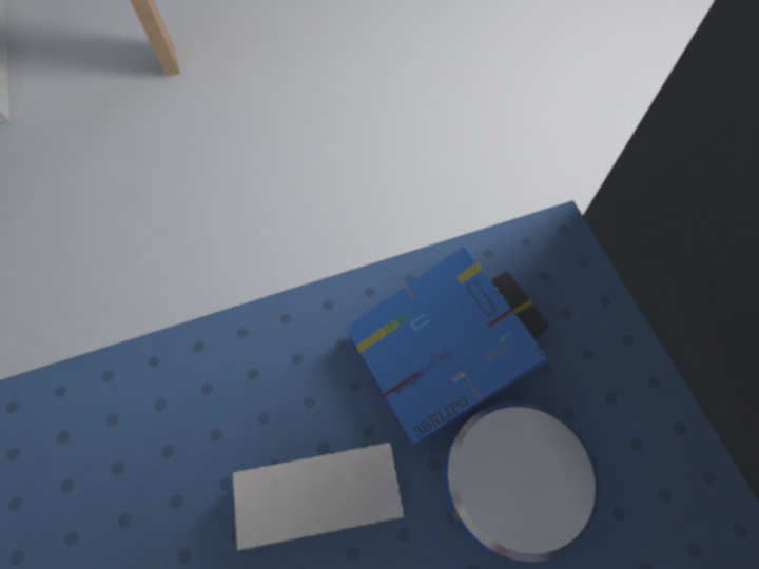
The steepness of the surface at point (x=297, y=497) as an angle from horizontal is 0 deg.
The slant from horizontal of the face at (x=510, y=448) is 0 deg.
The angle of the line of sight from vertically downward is 26 deg.
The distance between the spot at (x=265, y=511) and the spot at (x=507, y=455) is 0.142 m.
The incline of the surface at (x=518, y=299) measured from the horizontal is 0 deg.
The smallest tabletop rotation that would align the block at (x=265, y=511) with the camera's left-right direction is 10 deg.
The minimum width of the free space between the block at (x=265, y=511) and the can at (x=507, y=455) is 0.028 m.
